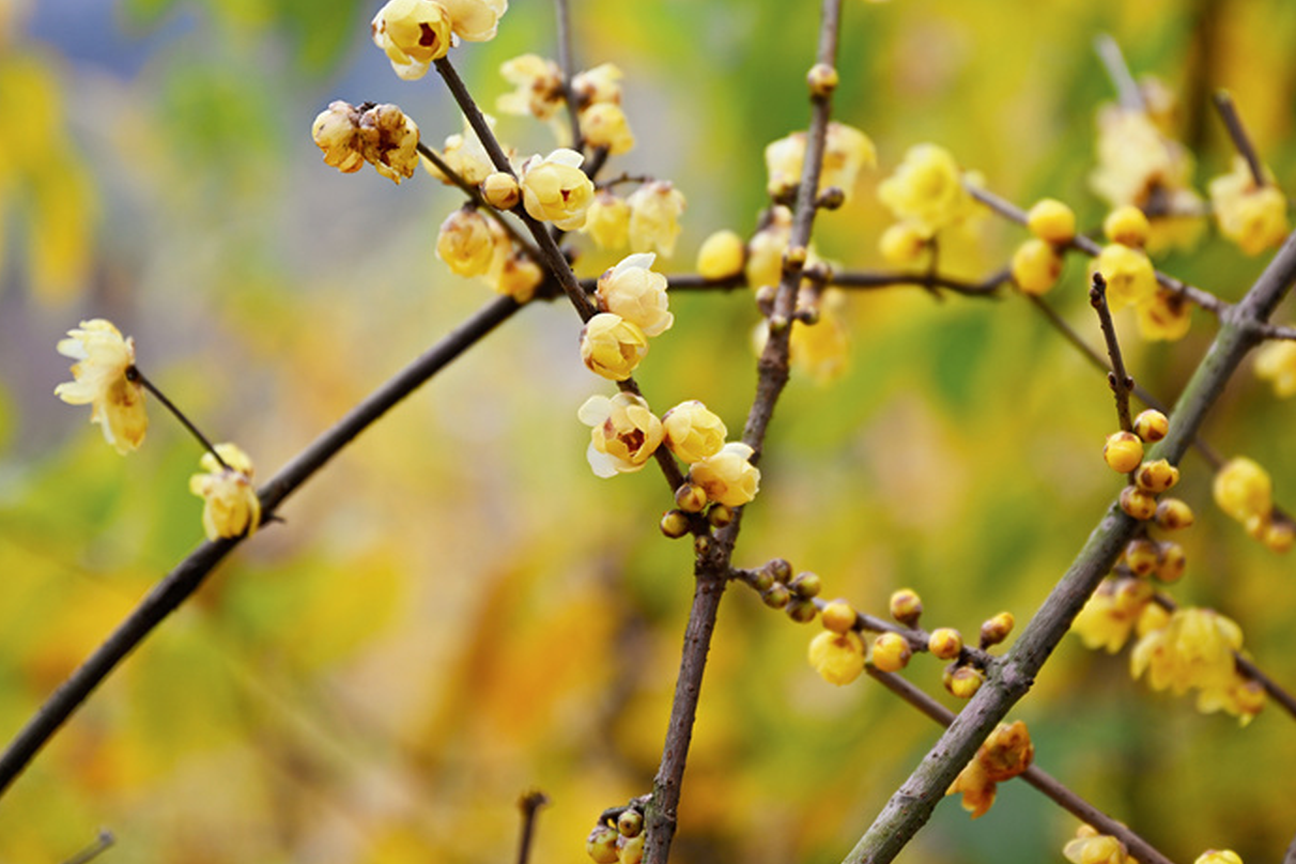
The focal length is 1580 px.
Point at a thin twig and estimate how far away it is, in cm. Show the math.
Pixel: (1114, 354)
Opposite edges: (1095, 273), (1129, 431)
Size in the image = √((1129 − 1095)² + (431 − 273)²) = 162 px
Real size ≈ 2.6 cm
Distance from the camera = focal length × real size / size in the image = 1580 × 2.6 / 162 = 25.4 cm
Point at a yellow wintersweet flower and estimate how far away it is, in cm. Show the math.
Pixel: (106, 382)
Opposite edges: (81, 324), (132, 449)
Size in the image = √((132 − 81)² + (449 − 324)²) = 135 px
Real size ≈ 2.5 cm
Distance from the camera = focal length × real size / size in the image = 1580 × 2.5 / 135 = 29.3 cm
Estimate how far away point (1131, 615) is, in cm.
31.7
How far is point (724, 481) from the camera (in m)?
0.253
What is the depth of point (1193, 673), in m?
0.314
